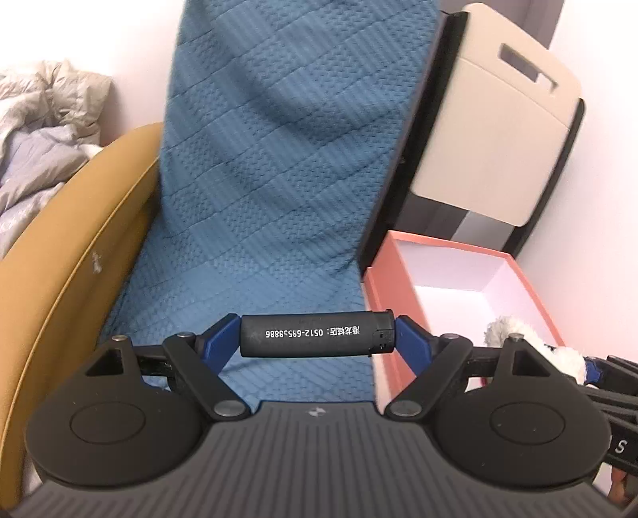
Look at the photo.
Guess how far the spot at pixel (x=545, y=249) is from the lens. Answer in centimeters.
Its depth is about 57.4 centimeters.

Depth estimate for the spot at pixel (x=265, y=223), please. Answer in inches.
Roughly 18.6 inches from the viewpoint.

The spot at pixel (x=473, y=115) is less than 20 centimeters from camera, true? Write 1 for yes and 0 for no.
0

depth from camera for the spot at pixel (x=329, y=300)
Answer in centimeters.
Its depth is about 47.9 centimeters.

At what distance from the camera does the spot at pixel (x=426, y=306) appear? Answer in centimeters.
Roughly 52.7 centimeters.

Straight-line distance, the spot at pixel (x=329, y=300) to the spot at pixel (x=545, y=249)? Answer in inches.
It's about 21.7 inches.

